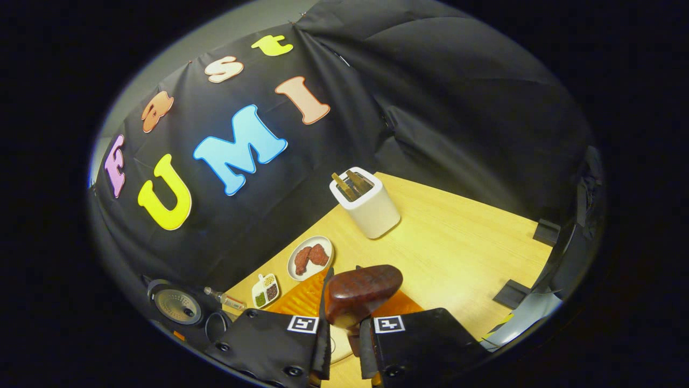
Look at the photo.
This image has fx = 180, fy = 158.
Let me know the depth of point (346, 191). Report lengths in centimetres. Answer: 42.6 cm.
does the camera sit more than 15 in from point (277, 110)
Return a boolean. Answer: True
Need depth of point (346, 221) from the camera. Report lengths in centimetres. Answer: 62.2 cm.
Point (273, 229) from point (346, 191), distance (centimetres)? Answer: 49.3 cm.
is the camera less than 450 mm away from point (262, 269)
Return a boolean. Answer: False
